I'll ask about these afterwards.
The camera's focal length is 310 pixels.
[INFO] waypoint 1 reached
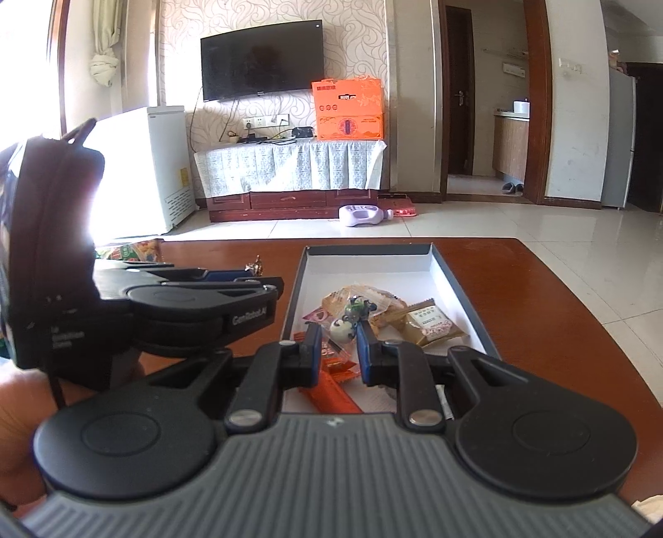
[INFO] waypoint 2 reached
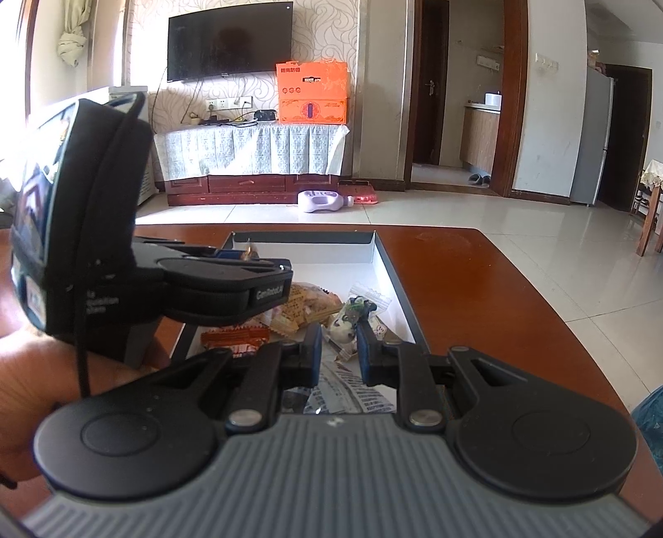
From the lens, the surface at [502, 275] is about 0.4 m away.
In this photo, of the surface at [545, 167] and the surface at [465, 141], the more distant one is the surface at [465, 141].
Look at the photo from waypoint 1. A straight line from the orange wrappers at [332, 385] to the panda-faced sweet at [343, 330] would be 0.1 m long.
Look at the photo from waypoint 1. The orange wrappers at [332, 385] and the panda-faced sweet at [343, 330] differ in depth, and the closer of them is the panda-faced sweet.
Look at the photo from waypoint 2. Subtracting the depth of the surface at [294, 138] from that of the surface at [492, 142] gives 1.0 m.
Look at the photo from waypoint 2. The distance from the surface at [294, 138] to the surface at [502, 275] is 1.6 m.
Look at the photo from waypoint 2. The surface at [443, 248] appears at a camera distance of 0.4 m.
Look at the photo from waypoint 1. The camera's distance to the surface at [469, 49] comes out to 2.8 m.
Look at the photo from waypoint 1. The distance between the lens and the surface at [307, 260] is 0.4 m.
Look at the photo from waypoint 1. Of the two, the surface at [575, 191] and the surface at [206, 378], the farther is the surface at [575, 191].
